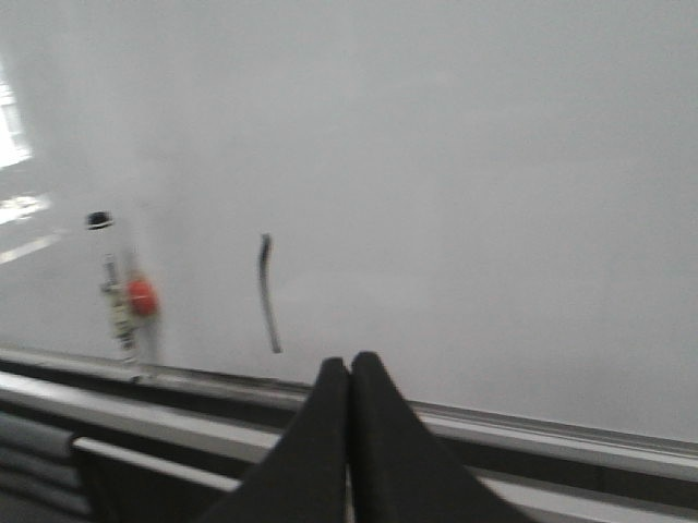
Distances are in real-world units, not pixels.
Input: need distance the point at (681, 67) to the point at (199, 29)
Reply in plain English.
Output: Just about 231 mm.
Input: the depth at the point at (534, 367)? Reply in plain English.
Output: Close to 264 mm.
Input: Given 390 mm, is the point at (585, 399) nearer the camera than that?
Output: yes
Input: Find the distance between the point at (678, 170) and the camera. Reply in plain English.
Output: Around 203 mm.
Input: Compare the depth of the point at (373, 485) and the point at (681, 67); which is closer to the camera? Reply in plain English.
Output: Pretty sure it's the point at (373, 485).
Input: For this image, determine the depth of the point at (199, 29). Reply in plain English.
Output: Its depth is about 292 mm.
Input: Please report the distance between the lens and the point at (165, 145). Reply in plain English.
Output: It's roughly 337 mm from the lens.
